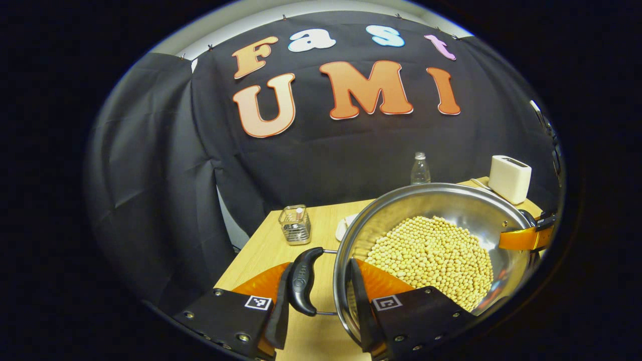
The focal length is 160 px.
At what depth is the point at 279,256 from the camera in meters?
0.344

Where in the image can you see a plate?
[344, 227]

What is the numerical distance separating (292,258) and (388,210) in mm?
274

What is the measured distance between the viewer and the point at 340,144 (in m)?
0.621

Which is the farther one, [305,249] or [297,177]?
[297,177]

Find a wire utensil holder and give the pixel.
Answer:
(295, 224)

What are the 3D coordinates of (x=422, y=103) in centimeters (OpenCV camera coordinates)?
(43.2, -38.2, 49.2)

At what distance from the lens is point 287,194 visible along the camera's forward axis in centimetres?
75.6

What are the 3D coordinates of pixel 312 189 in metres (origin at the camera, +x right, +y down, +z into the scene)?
(-0.037, 0.037, 0.728)

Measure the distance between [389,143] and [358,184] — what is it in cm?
24.4

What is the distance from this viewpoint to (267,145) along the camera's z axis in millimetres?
650

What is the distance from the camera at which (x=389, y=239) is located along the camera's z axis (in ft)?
0.572

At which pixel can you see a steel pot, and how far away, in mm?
[451,203], 176 mm

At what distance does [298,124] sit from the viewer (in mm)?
601

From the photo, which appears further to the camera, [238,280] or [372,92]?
[372,92]

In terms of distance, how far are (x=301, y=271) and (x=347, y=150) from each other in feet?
1.917

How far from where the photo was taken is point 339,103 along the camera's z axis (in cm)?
54.9

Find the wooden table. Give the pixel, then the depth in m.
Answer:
(260, 250), 0.371 m

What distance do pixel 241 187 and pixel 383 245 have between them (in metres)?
0.712

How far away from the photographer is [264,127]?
61.4 cm
